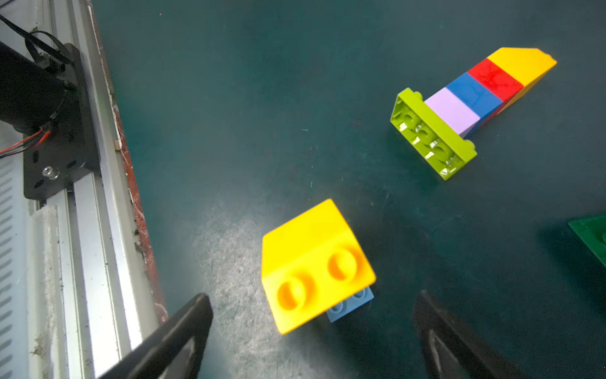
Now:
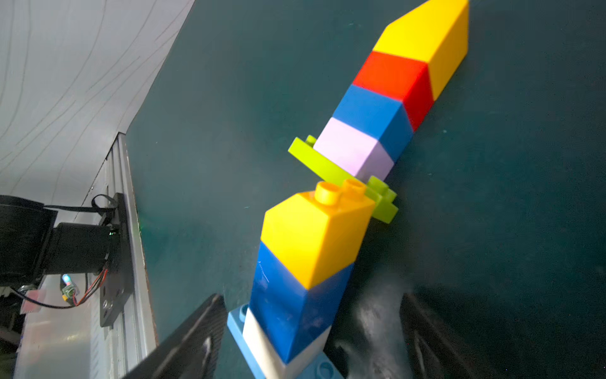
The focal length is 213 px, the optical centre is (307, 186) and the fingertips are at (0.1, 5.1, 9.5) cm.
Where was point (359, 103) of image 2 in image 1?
[471, 89]
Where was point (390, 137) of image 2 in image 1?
[484, 119]
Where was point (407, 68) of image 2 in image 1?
[510, 82]
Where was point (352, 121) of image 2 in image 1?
[463, 98]
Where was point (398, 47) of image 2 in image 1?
[506, 66]
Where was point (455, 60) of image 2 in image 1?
[527, 90]
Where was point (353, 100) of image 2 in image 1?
[466, 83]
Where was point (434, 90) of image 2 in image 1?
[510, 101]
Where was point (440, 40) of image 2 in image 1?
[535, 76]
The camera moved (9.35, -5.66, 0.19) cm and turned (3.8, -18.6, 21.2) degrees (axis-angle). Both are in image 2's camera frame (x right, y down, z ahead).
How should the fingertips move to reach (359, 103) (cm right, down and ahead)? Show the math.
Same point in image 1: (471, 89)
Lens distortion: small
With the camera's turn undone = (471, 89) rotated by (-3.8, 18.6, -21.2) degrees = (540, -7)
Parallax in x = 540 - 359 = 181 px
Pixels from centre = 540 - 307 = 233 px
Depth = (focal length × move right - pixels from centre × move ahead) / parallax = (213 × 9.35 - 233 × 0.19) / 181 = (1991.55 - 44.27) / 181 = 1947.28 / 181 = 10.8 cm
Right of the camera ≈ 2.7 cm
Down from the camera ≈ -3.9 cm
Offset = (right, down, depth) - fingertips = (2.7, -3.9, 10.8) - (0.1, 5.1, 9.5) = (2.6, -9.0, 1.3) cm
Between the fingers? no
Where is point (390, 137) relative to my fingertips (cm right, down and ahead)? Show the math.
Same point in image 1: (484, 119)
Lens distortion: small
With the camera's turn undone = (484, 119) rotated by (-3.8, 18.6, -21.2) degrees = (581, 15)
Parallax in x = 581 - 390 = 191 px
Pixels from centre = 581 - 307 = 274 px
Depth = (focal length × move right - pixels from centre × move ahead) / parallax = (213 × 9.35 - 274 × 0.19) / 191 = (1991.55 - 52.06) / 191 = 1939.49 / 191 = 10.2 cm
Right of the camera = (x - centre x) × depth / focal length = (390 - 307) × 10.2 / 213 = 4.0 cm
Down from the camera = (y - centre y) × depth / focal length = (137 - 186) × 10.2 / 213 = -2.3 cm
Offset = (right, down, depth) - fingertips = (4.0, -2.3, 10.2) - (0.1, 5.1, 9.5) = (3.9, -7.4, 0.7) cm
Between the fingers? no
